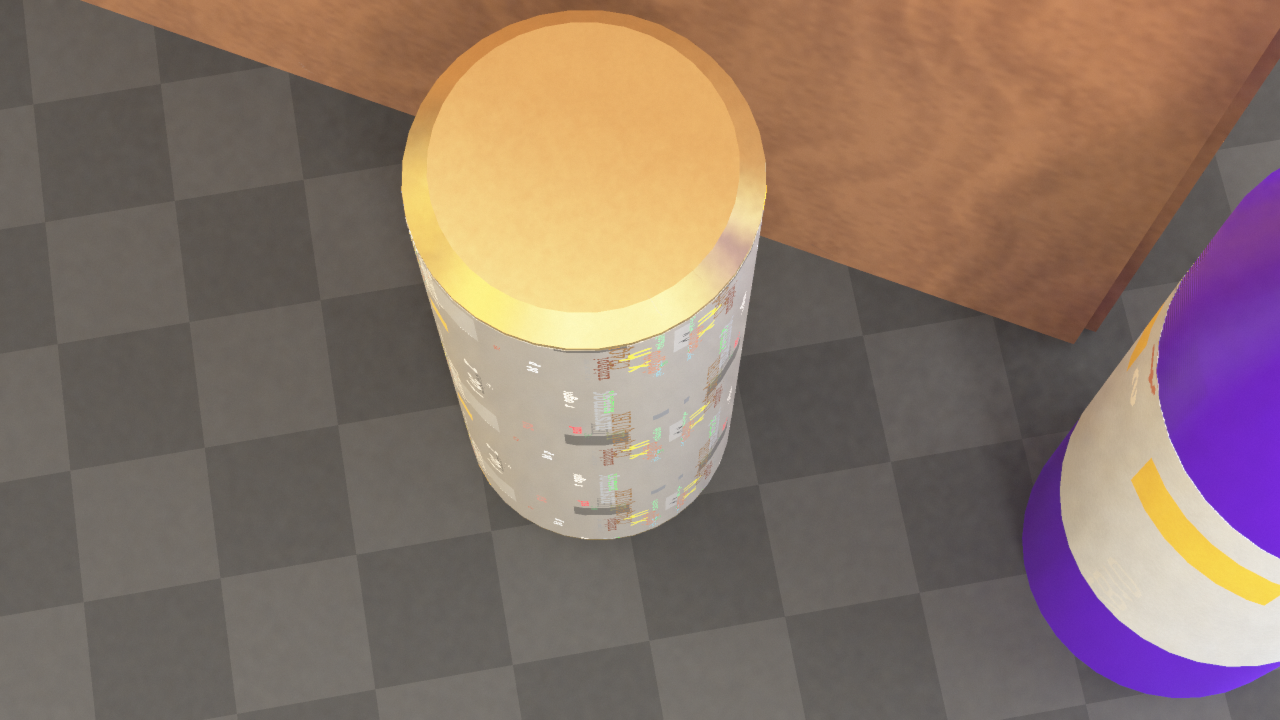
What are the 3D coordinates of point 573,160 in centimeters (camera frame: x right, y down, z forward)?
(-1.0, -2.9, 30.2)

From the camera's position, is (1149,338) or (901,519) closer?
(1149,338)

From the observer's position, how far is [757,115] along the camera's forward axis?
1.265ft

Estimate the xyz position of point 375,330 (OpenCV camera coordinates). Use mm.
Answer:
(-55, -6, 435)

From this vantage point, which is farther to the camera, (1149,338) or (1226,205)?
(1226,205)

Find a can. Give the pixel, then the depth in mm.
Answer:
(589, 261), 297 mm

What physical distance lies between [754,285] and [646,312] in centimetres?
14.4

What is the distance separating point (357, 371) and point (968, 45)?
0.158 m

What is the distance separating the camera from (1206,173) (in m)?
0.445

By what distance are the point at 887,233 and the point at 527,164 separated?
0.131 m

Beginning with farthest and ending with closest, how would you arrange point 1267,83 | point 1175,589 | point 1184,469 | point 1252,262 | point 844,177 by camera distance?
point 1267,83 > point 844,177 > point 1175,589 > point 1184,469 > point 1252,262

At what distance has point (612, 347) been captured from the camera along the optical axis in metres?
0.298

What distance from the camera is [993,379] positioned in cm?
43.2

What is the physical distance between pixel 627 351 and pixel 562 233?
0.063 ft

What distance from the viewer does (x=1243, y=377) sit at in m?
0.280

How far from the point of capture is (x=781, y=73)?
0.366m

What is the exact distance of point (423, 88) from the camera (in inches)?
17.04

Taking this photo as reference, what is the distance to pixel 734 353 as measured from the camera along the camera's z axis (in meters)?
0.349
